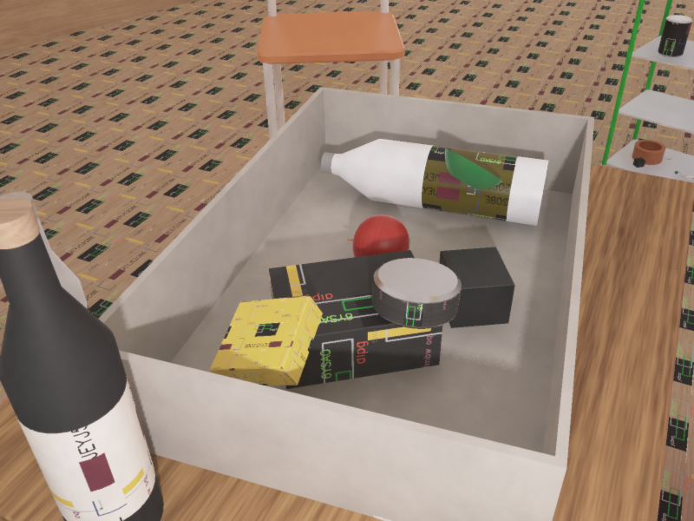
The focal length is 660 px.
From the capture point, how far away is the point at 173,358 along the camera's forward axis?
2.324 feet

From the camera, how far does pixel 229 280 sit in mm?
808

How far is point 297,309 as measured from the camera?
0.597 m

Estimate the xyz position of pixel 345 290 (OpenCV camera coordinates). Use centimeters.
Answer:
(-0.1, 3.1, 69.1)

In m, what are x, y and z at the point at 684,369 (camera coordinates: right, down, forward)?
(0.772, 0.249, 1.520)

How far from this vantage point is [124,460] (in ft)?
1.602

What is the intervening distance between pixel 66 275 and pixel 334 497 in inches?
11.67

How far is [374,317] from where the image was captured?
0.656 m

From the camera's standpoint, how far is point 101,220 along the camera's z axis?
2.084m

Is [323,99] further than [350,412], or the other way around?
[323,99]

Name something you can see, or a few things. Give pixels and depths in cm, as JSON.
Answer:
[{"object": "bottle", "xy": [69, 386], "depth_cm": 42.7}, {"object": "can", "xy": [415, 293], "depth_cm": 61.3}, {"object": "bowl", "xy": [469, 172], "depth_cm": 80.0}]

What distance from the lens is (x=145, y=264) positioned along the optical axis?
6.195 feet

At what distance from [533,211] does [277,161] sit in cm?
34.2

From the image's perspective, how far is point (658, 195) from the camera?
0.970 meters

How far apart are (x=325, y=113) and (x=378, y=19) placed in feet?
4.290

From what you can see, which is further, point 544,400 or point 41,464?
point 544,400

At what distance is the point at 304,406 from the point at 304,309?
0.373 feet

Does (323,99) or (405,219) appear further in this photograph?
(323,99)
